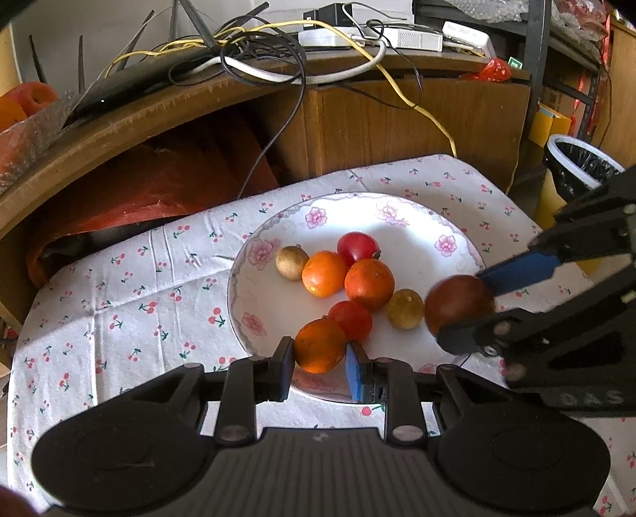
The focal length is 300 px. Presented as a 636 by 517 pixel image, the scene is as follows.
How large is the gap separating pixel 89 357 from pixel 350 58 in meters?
0.366

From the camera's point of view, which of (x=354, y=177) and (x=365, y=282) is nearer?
(x=365, y=282)

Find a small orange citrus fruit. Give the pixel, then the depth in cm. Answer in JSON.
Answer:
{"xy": [320, 345], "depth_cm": 14.5}

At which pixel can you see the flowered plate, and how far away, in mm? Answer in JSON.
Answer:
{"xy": [401, 207], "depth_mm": 245}

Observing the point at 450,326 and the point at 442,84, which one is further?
the point at 442,84

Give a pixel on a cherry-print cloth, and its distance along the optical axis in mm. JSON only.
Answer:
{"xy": [118, 287], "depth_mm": 238}

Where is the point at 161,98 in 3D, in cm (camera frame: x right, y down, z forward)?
(-13.1, -14.7, 18.7)

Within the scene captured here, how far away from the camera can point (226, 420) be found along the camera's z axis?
64 mm

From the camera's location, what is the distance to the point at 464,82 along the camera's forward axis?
30.3 cm

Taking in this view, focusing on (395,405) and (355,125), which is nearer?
(395,405)

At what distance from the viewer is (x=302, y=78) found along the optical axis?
203 millimetres

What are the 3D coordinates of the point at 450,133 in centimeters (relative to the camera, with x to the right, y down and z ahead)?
(18.1, -19.6, 34.7)

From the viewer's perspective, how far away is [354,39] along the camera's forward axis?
1.044 ft

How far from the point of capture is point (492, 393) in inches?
2.96

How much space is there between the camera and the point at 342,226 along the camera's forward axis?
257 mm

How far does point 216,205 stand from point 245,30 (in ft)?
0.838

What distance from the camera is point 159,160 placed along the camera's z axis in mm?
291

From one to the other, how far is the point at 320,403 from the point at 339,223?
0.503 ft

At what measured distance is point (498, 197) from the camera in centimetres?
28.8

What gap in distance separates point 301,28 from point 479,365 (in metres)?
0.598
